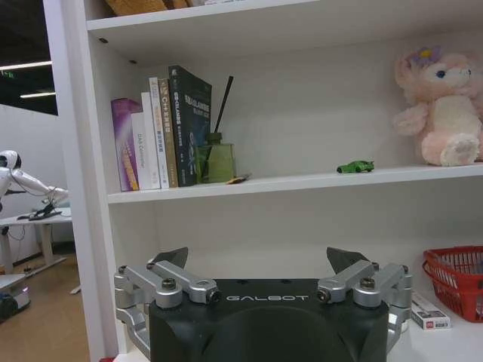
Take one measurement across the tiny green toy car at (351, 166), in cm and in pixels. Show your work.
Actual span ≈ 7.6 cm
Edges: (336, 168), (373, 165)
Apparent span = √((373 - 336)² + (168 - 165)²) = 37 px
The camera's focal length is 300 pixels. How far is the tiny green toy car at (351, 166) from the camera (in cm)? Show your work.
Depth = focal length · actual span / apparent span = 300 · 7.6 / 37 = 61.6 cm
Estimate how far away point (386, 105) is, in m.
0.77
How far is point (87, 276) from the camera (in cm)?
88.9
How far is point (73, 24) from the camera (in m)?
0.83
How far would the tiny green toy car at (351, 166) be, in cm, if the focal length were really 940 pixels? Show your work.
Depth = focal length · actual span / apparent span = 940 · 7.6 / 37 = 193.1 cm
